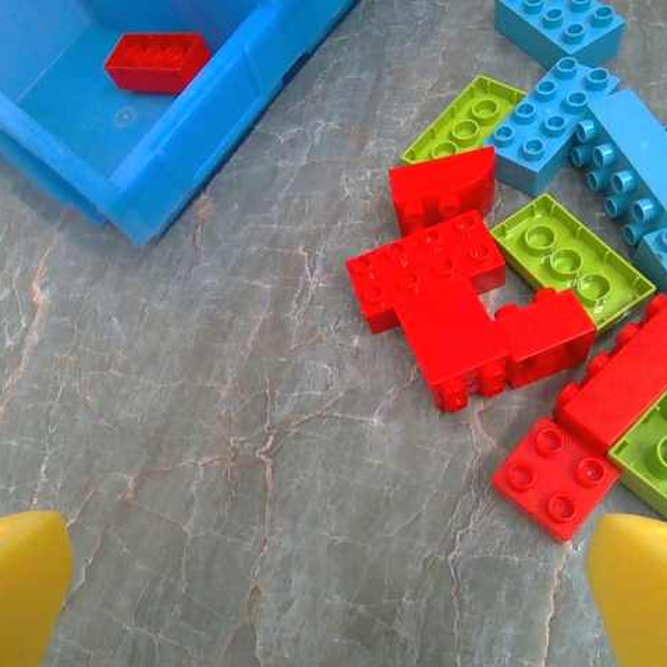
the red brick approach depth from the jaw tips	32.1 cm.
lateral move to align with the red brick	Left 11.1 cm.
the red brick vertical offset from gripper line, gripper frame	Up 7.8 cm.
